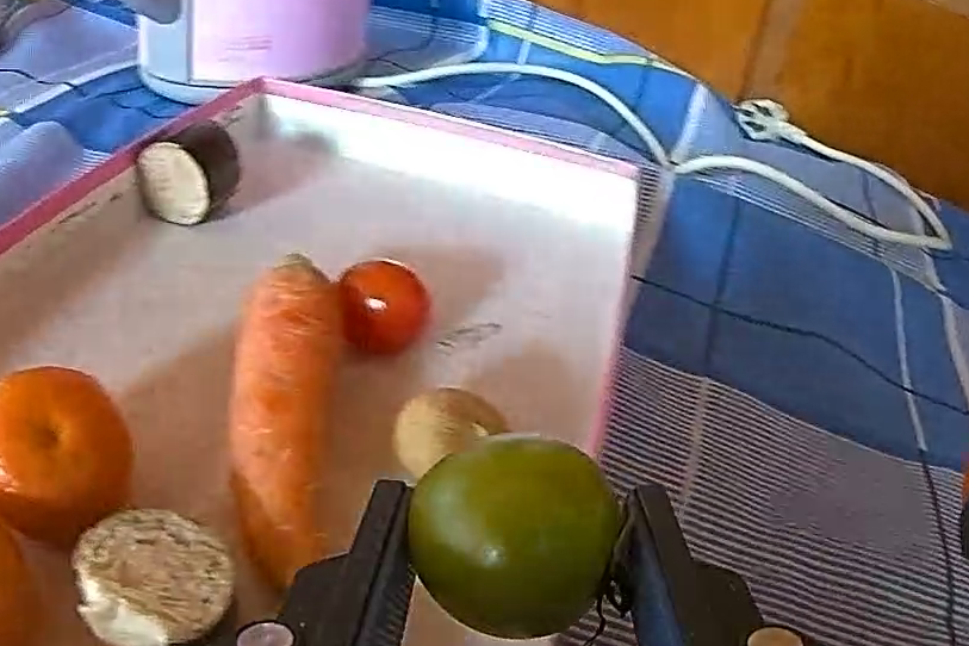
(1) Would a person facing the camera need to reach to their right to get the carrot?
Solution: Yes.
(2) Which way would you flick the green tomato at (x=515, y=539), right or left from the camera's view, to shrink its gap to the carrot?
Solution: Left.
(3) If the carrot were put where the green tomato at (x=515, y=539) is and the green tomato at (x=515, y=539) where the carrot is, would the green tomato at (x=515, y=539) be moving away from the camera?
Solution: Yes.
